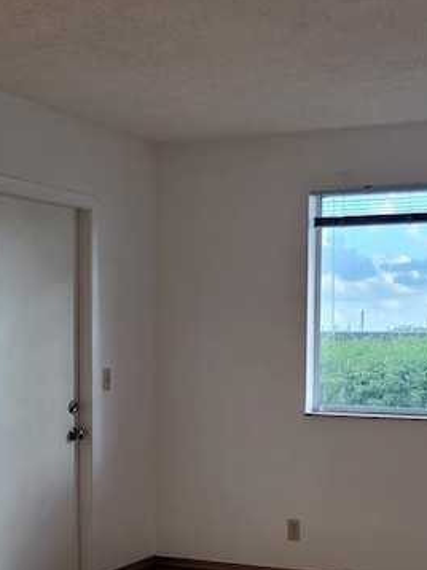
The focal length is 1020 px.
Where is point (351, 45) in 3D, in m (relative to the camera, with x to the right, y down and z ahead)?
(0.49, -0.84, 3.75)

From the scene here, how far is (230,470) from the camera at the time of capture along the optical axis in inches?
212

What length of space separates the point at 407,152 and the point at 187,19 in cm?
189

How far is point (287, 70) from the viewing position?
4.10 m

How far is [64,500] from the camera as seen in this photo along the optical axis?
4912 millimetres

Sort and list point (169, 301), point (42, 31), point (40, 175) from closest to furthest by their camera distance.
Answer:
point (42, 31) < point (40, 175) < point (169, 301)

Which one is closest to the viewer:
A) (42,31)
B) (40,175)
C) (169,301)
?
(42,31)

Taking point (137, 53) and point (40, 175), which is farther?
point (40, 175)

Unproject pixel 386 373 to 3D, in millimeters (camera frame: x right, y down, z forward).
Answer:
(872, 446, 5105)

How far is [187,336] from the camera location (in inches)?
218

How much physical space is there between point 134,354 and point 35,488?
1.00 m

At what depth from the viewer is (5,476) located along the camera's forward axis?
452 centimetres

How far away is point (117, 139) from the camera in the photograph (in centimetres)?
532

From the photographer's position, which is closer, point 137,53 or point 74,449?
point 137,53

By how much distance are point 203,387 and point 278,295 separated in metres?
0.66

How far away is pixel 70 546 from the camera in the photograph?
495 centimetres

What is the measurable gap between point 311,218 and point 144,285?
97 cm

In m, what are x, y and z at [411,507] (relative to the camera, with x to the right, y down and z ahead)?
(0.98, 1.09, 4.90)

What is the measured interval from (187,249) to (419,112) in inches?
57.5

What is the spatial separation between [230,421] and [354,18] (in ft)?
8.32

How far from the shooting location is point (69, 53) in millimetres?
3901

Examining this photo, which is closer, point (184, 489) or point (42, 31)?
point (42, 31)

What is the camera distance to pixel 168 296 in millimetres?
5594
